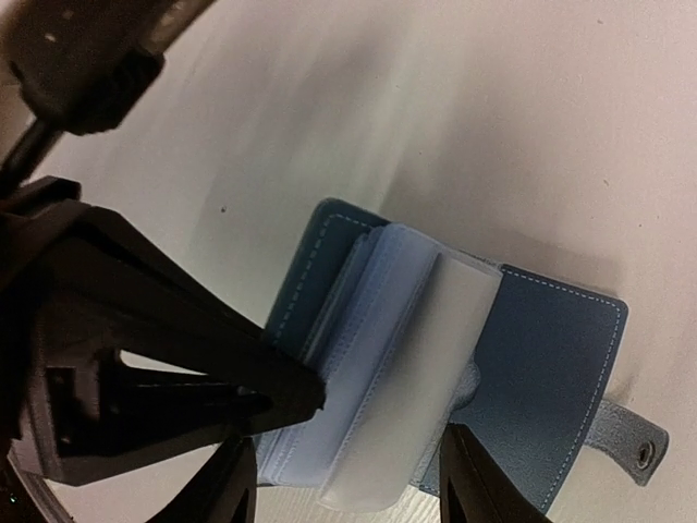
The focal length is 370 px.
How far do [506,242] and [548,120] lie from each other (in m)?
0.065

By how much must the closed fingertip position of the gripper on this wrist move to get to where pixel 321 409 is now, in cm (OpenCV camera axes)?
(-0.5, -1.0, 0.8)

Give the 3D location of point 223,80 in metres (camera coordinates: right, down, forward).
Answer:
(-0.081, -0.126, 0.229)

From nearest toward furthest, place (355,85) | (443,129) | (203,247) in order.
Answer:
(443,129), (355,85), (203,247)

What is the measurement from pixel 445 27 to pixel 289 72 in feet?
0.320

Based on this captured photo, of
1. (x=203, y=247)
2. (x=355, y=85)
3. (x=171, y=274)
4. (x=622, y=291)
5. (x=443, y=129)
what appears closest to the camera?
(x=171, y=274)

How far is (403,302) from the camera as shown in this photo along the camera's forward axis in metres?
0.099

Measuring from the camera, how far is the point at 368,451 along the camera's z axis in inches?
4.12

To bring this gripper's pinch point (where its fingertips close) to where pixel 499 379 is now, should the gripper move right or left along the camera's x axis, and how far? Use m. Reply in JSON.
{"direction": "right", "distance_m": 0.063}

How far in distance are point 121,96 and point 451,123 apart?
0.488ft

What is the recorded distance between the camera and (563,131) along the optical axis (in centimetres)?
14.8

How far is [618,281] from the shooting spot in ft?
0.430

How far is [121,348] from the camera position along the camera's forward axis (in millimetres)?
66

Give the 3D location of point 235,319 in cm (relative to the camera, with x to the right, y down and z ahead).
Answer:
(-2.8, 1.5, 9.6)

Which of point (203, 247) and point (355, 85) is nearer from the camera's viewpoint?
point (355, 85)

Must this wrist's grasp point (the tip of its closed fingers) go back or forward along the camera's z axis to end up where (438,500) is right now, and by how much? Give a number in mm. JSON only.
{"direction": "forward", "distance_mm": 53}

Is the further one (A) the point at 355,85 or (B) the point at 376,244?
(A) the point at 355,85

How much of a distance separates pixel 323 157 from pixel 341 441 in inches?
5.48

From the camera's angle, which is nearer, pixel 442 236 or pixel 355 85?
pixel 442 236

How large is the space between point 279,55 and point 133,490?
1.058 ft

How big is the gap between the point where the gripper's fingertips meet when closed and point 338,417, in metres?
0.011

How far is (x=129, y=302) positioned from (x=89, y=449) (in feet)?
0.138

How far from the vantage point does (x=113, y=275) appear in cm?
6.9

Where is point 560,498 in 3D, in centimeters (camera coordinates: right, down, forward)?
(9.8, 10.6, 12.5)

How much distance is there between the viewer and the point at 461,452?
0.258ft

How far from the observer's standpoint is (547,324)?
0.435ft

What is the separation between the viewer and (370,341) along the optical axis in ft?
0.322
